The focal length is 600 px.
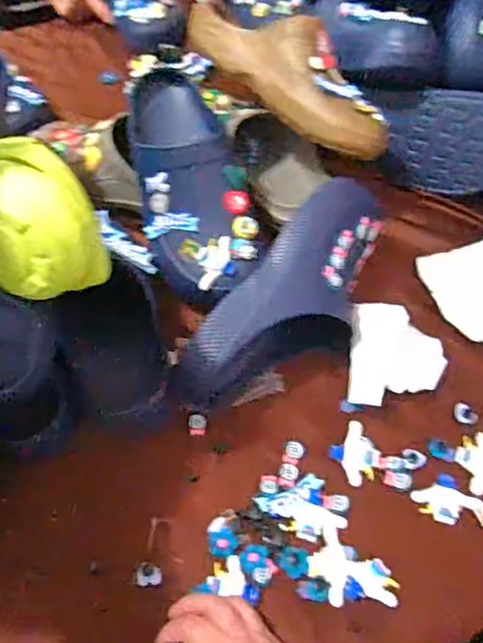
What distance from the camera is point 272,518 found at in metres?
0.528

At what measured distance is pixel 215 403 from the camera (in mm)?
594

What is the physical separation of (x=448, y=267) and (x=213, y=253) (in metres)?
0.266

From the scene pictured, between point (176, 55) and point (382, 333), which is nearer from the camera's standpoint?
point (382, 333)

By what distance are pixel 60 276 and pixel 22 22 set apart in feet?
3.069

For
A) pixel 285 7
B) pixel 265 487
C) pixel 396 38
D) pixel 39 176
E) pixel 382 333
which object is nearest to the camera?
pixel 39 176

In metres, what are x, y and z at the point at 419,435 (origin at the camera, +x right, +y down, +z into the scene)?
(0.169, 0.109, 0.573)

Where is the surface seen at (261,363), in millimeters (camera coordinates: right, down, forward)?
(20, 43, 611)

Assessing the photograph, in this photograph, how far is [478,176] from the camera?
72.8 cm

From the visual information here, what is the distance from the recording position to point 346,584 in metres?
0.490

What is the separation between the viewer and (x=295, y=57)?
67.8 cm

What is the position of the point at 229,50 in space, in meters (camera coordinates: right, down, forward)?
(-0.015, -0.313, 0.697)

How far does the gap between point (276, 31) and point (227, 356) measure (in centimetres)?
38.9

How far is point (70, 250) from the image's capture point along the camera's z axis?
0.394 metres

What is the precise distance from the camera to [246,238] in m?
0.632

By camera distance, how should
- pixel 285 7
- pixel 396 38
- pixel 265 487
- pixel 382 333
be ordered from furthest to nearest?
pixel 285 7
pixel 396 38
pixel 382 333
pixel 265 487

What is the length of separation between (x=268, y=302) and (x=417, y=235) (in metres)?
0.280

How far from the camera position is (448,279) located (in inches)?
26.35

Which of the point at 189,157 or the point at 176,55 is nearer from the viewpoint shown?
the point at 189,157

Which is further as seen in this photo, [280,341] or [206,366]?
[280,341]

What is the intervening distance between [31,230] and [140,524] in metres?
0.287

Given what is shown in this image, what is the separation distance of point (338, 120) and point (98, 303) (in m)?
0.337

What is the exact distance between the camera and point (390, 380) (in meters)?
0.582
